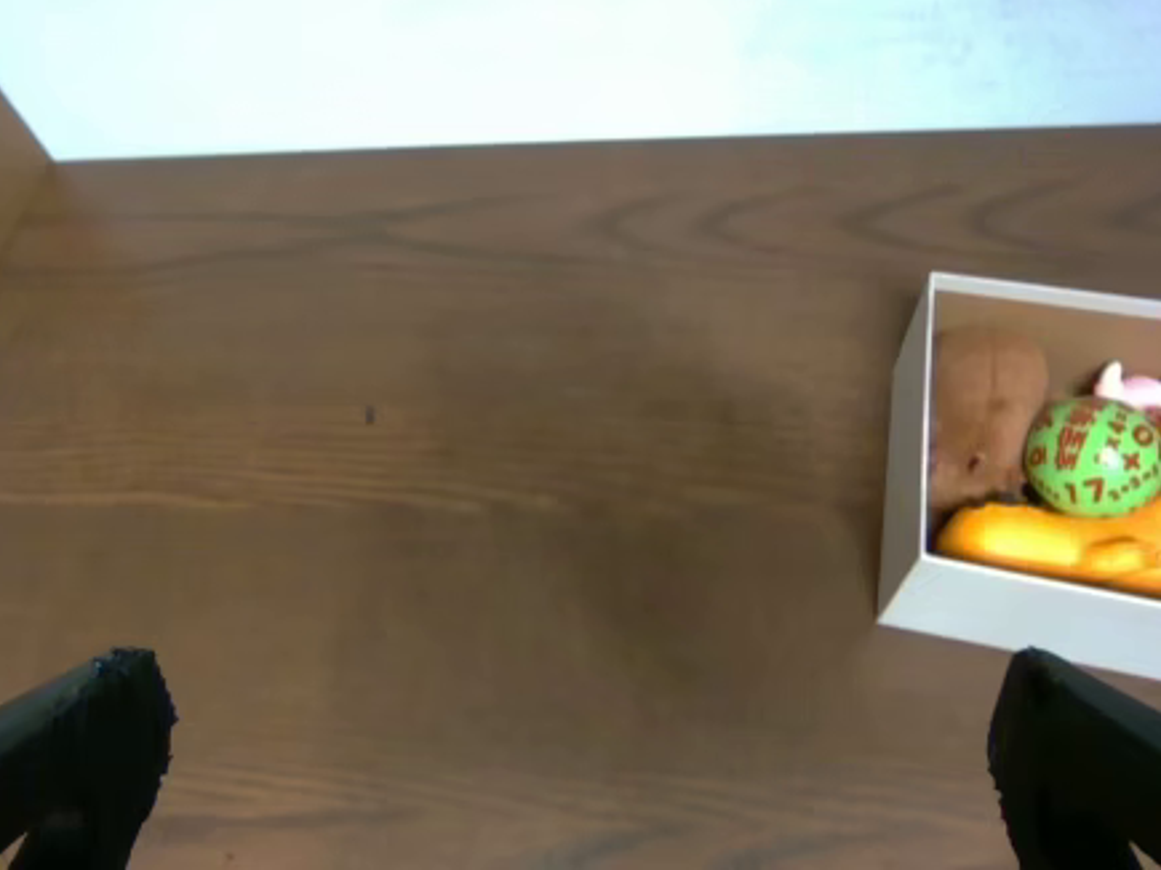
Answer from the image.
Question: Where would the yellow-orange toy at (1130, 551) land, bottom or top, once the image is given a quarter-turn clockwise?
Answer: bottom

Question: Suppose the planner flips the frame vertically. Which side, right or left, holds the brown toy at (988, 361)?
Answer: right

Question: For the green ball-like toy at (1095, 441) to be kept by the crop, which half of the frame should be trimmed off, right or left?
Answer: left

